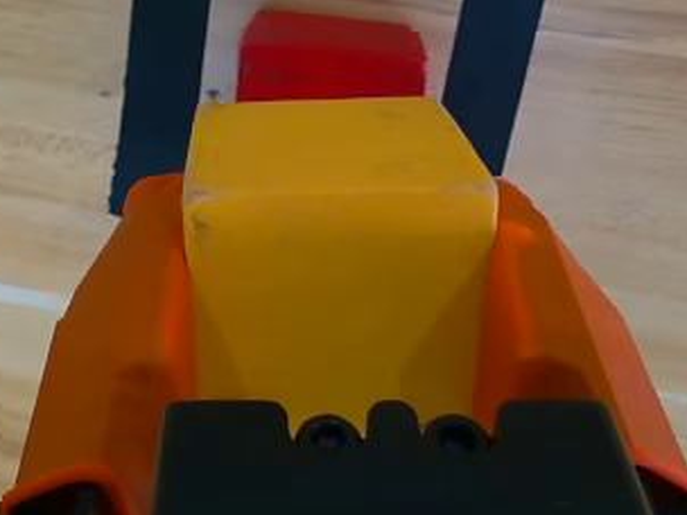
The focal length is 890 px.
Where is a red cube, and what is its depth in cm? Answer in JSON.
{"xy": [333, 57], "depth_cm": 19.1}
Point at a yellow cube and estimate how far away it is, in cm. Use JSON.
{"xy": [337, 254], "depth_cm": 11.9}
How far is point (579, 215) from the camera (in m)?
0.24
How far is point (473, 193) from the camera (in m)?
0.12
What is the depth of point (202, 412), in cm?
8.2
